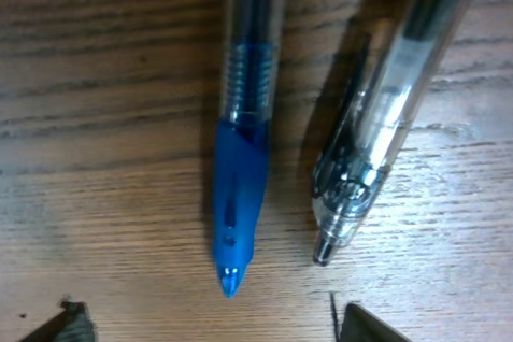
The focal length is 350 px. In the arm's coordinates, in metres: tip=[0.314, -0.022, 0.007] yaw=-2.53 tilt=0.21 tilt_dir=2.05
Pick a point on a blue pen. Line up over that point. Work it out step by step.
Blue pen: at (254, 16)
Spot straight below the gripper: (216, 289)
Offset right in the image: about 0.007 m
Offset up in the image: about 0.072 m
Image right, in the arm's axes = (cos(yaw), sin(yaw)) = (cos(-2.53), sin(-2.53)) = (-0.819, -0.574)
Image up, in the arm's axes = (-sin(yaw), cos(yaw)) = (0.574, -0.819)
Move = offset right * image right + offset up * image up = 0.007 * (-0.819, -0.574) + 0.072 * (0.574, -0.819) = (0.036, -0.063) m
New position = tip + move = (0.314, -0.022) + (0.036, -0.063) = (0.350, -0.085) m
Distance to move = sqrt(0.036^2 + (-0.063)^2) = 0.073 m
Lined up to begin with (within 0.02 m)? 0.073 >= 0.02, so no
